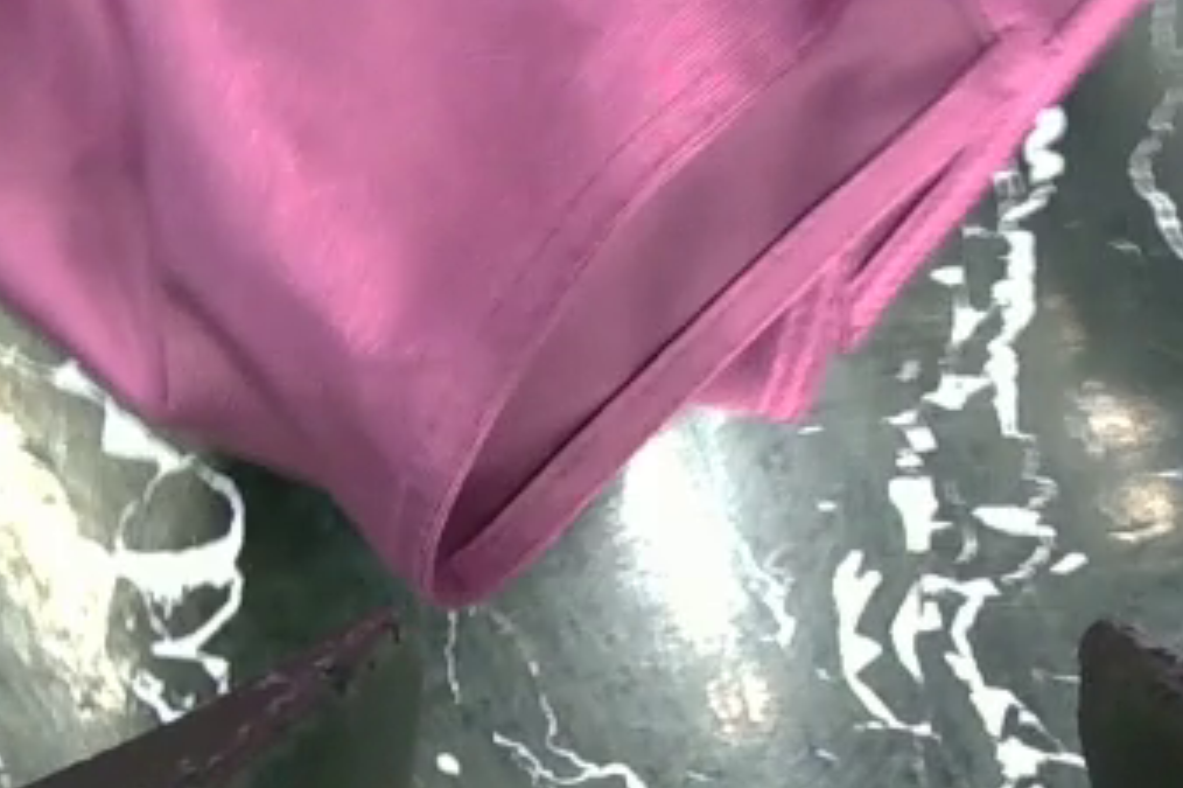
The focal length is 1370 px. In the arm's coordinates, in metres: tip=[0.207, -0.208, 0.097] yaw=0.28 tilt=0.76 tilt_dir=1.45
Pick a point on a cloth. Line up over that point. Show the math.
Cloth: at (456, 47)
Where the gripper would land: (584, 505)
Error right in the picture ≈ -0.026 m
Error up in the picture ≈ 0.067 m
Picture right, in the arm's axes = (cos(yaw), sin(yaw)) = (cos(0.28), sin(0.28)) = (0.961, 0.276)
Picture up, in the arm's axes = (-sin(yaw), cos(yaw)) = (-0.276, 0.961)
Move = error right * picture right + error up * picture up = -0.026 * (0.961, 0.276) + 0.067 * (-0.276, 0.961) = (-0.043, 0.057) m
Target = tip + move = (0.207, -0.208) + (-0.043, 0.057) = (0.164, -0.151) m
Length of the move = sqrt((-0.043)^2 + 0.057^2) = 0.071 m
Already lined up (within 0.02 m)? 0.071 >= 0.02, so no
